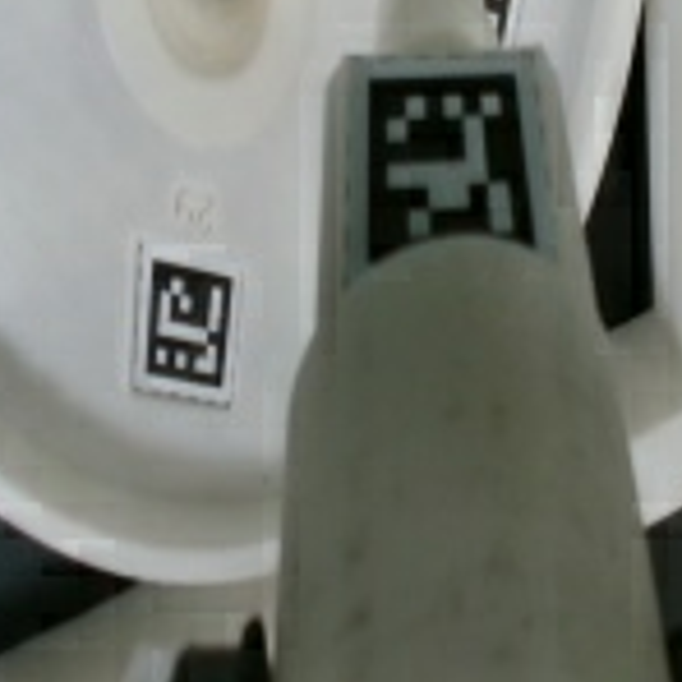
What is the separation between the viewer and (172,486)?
0.232 metres

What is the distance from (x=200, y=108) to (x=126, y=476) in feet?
0.254

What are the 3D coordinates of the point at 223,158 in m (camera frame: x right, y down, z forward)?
(-0.032, -0.028, 0.205)

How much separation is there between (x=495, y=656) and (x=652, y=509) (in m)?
0.179

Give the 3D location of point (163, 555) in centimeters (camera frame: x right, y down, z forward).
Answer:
(-5.3, 3.6, 22.7)

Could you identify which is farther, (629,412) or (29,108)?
(629,412)

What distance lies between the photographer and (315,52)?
198 mm

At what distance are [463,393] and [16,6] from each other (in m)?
0.150

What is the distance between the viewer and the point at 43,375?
0.712ft

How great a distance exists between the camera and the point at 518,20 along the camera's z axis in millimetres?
199

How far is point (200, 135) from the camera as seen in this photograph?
185 millimetres

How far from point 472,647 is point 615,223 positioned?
18.0cm

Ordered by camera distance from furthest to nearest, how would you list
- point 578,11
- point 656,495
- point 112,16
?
1. point 656,495
2. point 578,11
3. point 112,16

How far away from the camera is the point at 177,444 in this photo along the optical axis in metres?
0.230

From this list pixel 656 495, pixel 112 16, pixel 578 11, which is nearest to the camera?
pixel 112 16

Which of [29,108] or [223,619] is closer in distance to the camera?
[29,108]

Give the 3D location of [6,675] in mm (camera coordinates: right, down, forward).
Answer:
(-104, 59, 244)

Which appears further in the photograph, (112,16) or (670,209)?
(670,209)

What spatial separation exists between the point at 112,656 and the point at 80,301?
2.62 inches

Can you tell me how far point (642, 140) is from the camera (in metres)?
0.218

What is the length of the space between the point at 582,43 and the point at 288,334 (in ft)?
0.324

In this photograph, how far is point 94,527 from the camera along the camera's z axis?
0.731 ft

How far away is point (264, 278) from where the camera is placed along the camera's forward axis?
216 mm
